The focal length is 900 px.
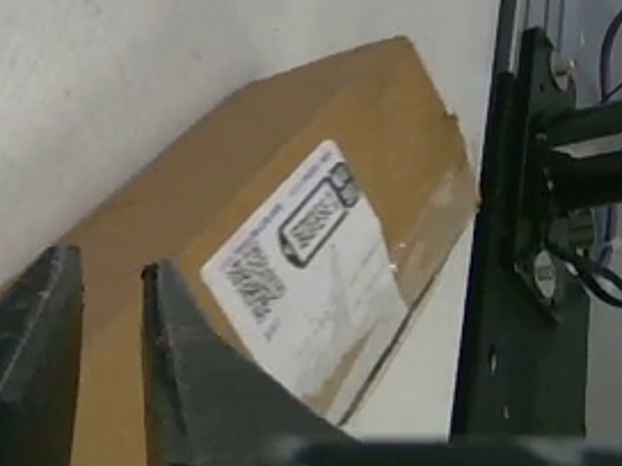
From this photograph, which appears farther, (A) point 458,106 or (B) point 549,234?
(B) point 549,234

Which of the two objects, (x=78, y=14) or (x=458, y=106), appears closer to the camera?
(x=78, y=14)

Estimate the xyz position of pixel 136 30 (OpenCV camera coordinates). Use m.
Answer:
(-0.063, -0.073, 0.316)

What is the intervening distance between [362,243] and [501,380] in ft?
0.879

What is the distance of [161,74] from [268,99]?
4.2 cm

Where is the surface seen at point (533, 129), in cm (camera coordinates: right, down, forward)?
(13.6, -6.6, 59.2)

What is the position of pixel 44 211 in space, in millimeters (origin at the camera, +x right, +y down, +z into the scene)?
(-82, -7, 270)

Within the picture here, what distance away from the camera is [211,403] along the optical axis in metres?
0.086

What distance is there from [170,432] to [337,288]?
18.2 centimetres

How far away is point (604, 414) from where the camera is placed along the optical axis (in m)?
0.629

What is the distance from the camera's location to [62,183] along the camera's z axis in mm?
278

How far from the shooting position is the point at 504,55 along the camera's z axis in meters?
0.603

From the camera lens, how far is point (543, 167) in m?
0.585

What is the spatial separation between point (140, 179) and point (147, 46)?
0.180 feet

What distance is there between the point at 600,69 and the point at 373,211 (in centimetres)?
52.7

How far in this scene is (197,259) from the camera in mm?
218

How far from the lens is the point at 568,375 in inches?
23.08

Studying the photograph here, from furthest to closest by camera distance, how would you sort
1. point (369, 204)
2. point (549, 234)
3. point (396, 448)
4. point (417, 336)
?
1. point (549, 234)
2. point (417, 336)
3. point (369, 204)
4. point (396, 448)

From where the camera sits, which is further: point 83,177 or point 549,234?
point 549,234

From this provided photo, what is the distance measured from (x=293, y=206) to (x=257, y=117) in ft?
0.194

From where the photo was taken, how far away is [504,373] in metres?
0.517

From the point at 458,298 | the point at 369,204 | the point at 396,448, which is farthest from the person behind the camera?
the point at 458,298

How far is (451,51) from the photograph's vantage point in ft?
1.749
